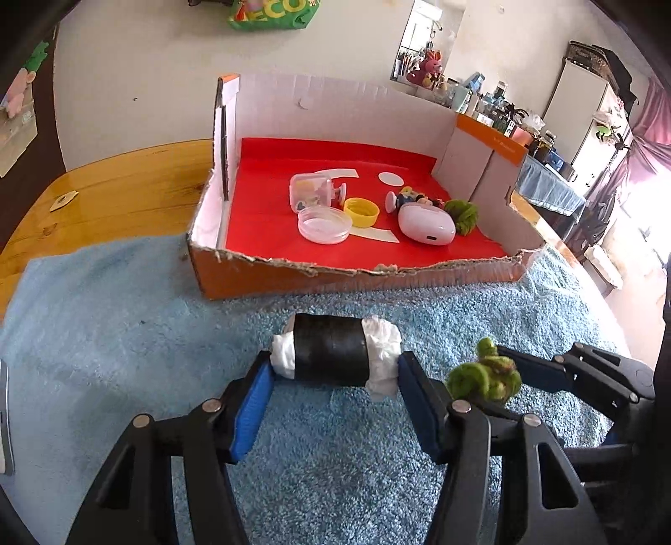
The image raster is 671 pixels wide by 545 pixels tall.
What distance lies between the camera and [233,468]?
90mm

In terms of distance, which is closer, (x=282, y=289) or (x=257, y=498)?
(x=257, y=498)

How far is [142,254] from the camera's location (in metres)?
0.154

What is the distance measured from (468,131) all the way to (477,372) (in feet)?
0.973

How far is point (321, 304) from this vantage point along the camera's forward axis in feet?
0.517

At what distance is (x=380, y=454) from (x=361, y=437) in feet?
0.043

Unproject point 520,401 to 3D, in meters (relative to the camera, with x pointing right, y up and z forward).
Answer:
(0.131, -0.080, 0.135)

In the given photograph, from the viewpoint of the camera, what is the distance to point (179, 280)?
14.8 centimetres

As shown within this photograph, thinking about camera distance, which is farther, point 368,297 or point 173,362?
point 368,297

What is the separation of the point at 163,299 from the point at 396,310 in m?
0.151

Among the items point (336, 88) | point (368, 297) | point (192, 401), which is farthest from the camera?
point (336, 88)

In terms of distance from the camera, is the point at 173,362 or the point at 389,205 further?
the point at 389,205

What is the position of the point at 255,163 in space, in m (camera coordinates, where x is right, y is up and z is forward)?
(-0.093, 0.144, 0.260)

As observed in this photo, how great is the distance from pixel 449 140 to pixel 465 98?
100.2 cm

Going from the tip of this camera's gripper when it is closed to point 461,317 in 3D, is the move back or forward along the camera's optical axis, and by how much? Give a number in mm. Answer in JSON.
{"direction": "forward", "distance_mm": 42}

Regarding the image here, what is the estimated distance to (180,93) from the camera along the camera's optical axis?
0.779m

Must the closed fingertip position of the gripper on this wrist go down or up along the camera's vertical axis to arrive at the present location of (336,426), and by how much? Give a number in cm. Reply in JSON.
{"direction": "down", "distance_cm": 3.3}

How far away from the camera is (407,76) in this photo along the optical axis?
3.254 feet

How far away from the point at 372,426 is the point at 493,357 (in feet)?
0.241

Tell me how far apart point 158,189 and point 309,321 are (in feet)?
0.798

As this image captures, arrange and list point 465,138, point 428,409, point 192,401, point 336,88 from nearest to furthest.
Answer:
point 428,409 < point 192,401 < point 336,88 < point 465,138

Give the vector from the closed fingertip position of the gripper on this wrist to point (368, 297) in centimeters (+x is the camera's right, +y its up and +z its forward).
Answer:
(2.1, 2.9, 3.6)

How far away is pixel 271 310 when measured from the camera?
148mm

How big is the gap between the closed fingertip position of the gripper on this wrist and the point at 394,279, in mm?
53

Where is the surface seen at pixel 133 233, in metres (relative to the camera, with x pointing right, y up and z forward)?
(-0.180, 0.049, 0.173)

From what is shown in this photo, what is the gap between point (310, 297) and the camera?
159 mm

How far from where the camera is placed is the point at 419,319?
0.162 m
